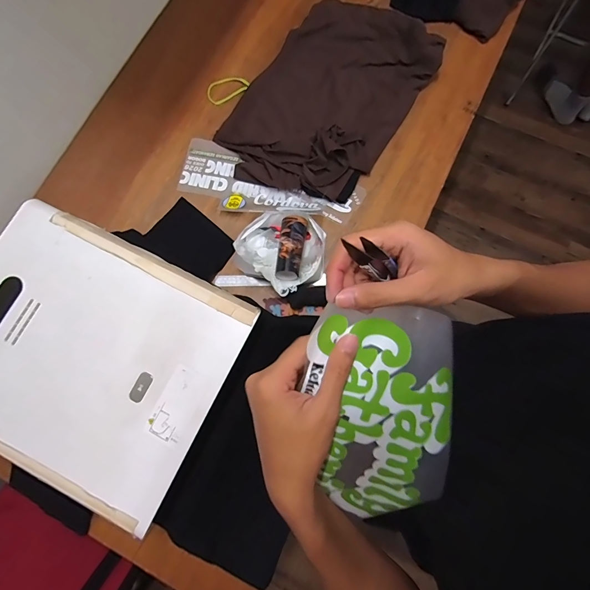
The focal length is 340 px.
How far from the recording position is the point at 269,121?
834 millimetres

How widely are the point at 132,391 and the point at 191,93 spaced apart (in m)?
0.767

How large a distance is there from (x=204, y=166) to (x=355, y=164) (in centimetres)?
37.1

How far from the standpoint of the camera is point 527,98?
1.720 meters

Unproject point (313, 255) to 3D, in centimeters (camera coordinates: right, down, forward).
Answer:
(4.2, -8.9, 77.2)

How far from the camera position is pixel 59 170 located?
2.884ft

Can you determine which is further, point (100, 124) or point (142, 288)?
point (100, 124)

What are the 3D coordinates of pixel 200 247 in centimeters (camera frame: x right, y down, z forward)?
(-22.2, -11.1, 79.4)

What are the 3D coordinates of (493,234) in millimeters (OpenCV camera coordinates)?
(951, -291, 1618)

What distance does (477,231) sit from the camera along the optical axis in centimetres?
161.7

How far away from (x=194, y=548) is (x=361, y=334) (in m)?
0.607

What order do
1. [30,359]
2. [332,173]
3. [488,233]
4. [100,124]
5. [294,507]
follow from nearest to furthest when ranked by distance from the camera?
[294,507]
[30,359]
[332,173]
[100,124]
[488,233]

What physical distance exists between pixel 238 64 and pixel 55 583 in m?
1.600

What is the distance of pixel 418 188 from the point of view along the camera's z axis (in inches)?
31.89

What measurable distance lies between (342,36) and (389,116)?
23.3cm

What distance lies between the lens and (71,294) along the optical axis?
2.002ft

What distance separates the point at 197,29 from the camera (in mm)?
987

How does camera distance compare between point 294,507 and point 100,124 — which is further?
point 100,124

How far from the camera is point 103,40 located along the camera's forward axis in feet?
3.070

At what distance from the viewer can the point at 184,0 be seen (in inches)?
39.72

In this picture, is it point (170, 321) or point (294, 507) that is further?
point (170, 321)

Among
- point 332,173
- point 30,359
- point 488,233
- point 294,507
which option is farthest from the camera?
point 488,233

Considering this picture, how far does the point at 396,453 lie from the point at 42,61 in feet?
3.951
